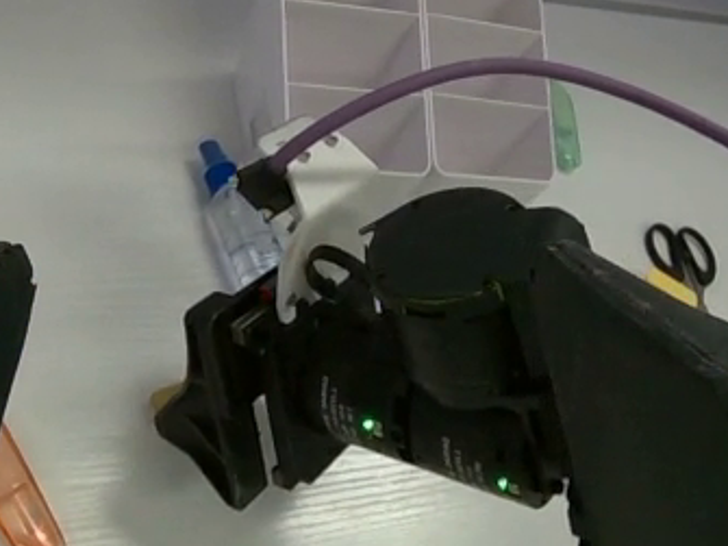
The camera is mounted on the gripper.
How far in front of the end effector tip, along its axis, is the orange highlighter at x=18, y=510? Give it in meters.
0.039
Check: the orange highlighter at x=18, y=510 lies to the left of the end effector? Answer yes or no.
yes
